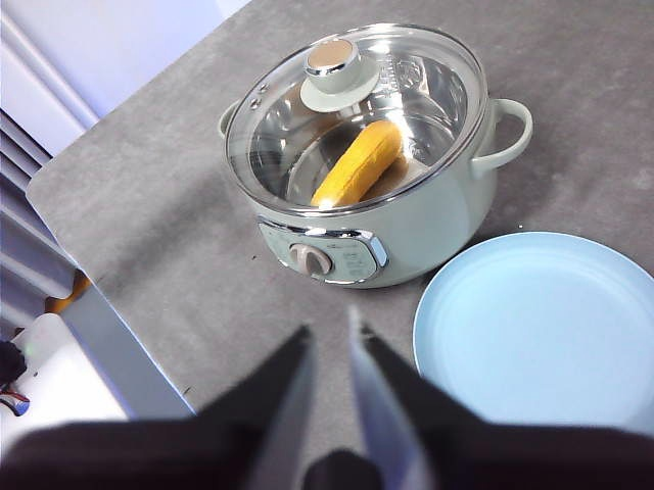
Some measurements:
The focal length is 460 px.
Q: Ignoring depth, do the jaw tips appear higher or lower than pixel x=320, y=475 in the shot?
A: higher
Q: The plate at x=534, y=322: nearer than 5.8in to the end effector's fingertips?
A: no
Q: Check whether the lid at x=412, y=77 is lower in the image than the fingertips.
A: no
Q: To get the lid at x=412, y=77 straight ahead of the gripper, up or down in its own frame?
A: up
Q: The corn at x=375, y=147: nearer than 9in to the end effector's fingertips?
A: no
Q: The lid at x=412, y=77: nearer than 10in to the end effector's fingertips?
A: no
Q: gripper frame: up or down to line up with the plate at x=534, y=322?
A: down
